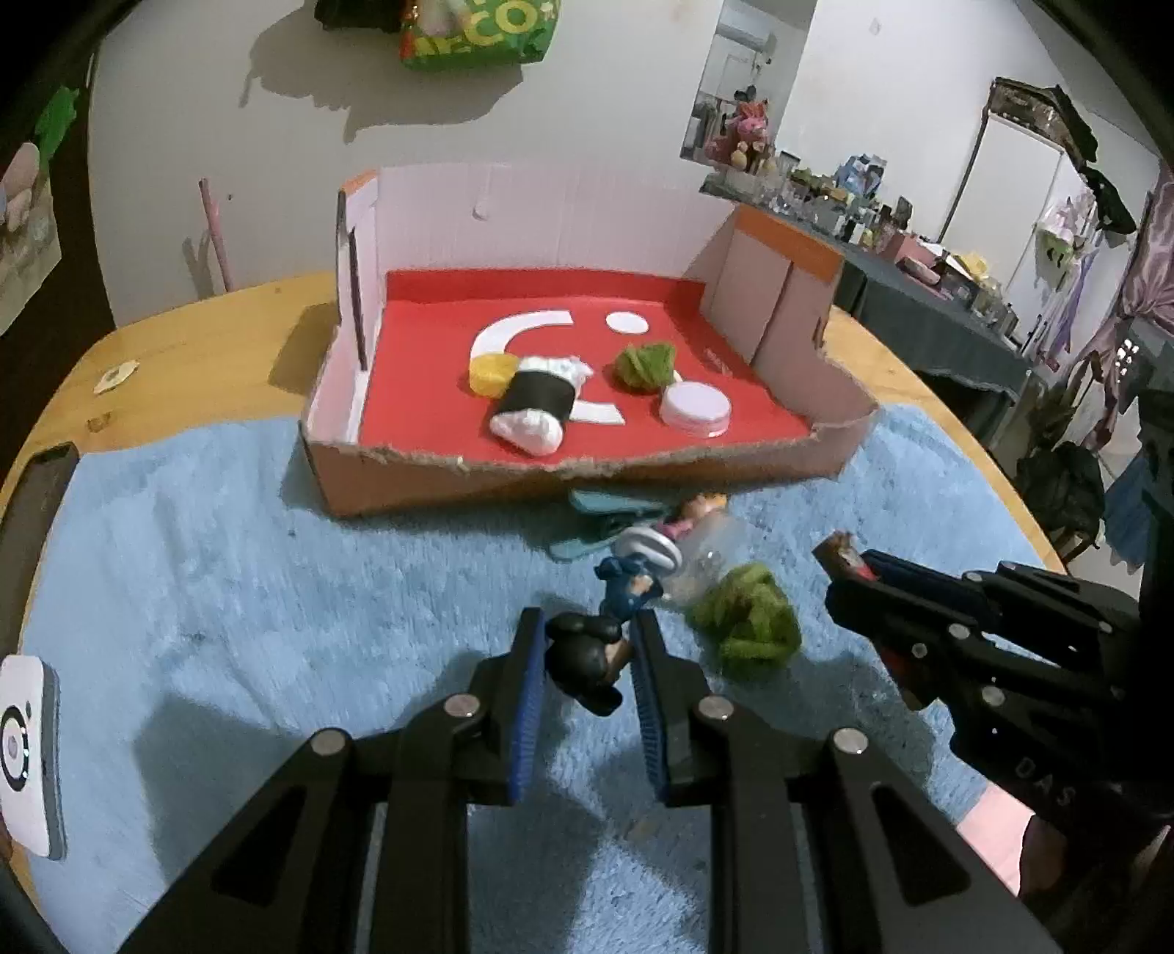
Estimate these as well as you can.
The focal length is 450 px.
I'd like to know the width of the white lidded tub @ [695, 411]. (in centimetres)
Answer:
3.9
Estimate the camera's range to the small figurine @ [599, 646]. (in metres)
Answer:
0.110
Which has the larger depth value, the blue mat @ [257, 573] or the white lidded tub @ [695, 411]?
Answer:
white lidded tub
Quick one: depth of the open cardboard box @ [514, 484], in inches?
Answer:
6.3
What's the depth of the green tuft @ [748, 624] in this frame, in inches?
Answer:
5.9
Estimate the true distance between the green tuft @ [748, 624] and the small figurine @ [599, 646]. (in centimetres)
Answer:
6.7
